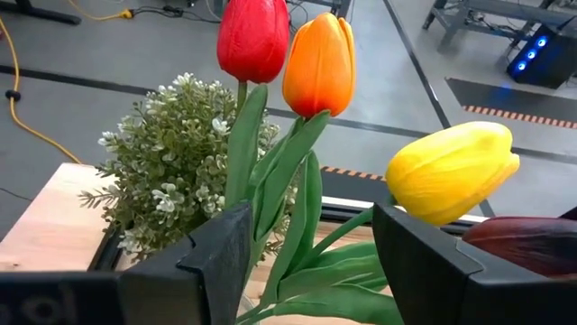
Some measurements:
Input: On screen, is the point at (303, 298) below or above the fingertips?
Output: below
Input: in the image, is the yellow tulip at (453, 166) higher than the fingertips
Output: yes
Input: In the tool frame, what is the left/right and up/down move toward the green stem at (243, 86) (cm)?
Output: left by 3.4 centimeters; up by 4.2 centimeters
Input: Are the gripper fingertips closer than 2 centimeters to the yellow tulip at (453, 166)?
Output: no
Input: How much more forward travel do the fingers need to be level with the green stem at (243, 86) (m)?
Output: approx. 0.055 meters
